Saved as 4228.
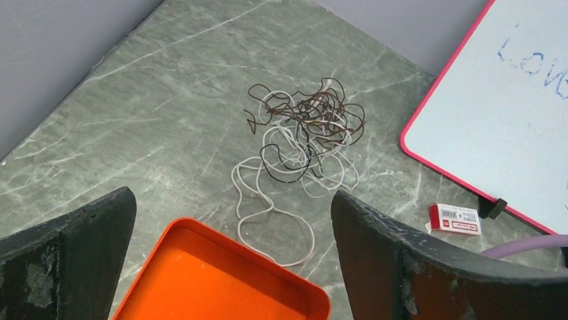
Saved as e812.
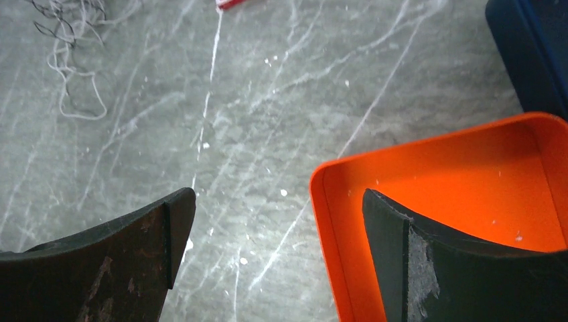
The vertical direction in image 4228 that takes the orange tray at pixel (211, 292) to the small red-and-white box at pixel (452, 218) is up.
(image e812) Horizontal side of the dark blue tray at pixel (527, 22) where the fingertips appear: left
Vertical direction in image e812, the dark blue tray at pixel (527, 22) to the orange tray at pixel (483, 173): down.
